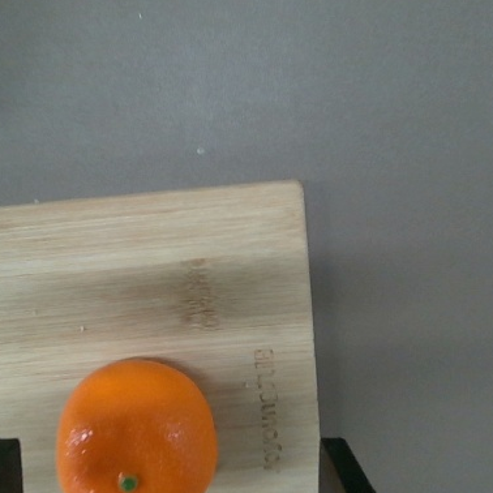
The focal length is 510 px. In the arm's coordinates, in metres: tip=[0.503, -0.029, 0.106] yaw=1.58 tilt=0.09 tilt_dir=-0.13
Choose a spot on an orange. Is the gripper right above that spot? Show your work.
Orange: pixel (137, 436)
Where the gripper would land: (186, 346)
Gap right in the picture ≈ -0.018 m
Gap up in the picture ≈ -0.021 m
Picture right, in the arm's axes = (cos(yaw), sin(yaw)) = (cos(1.58), sin(1.58)) = (-0.009, 1.000)
Picture up, in the arm's axes = (-sin(yaw), cos(yaw)) = (-1.000, -0.009)
Move = gap right × picture right + gap up × picture up = -0.018 × (-0.009, 1.000) + (-0.021) × (-1.000, -0.009) = (0.021, -0.018) m
New position = tip + move = (0.503, -0.029) + (0.021, -0.018) = (0.524, -0.047) m
Distance to move = √(0.021² + (-0.018)²) = 0.028 m
Lined up (within 0.02 m)? 0.028 ≥ 0.02, so no
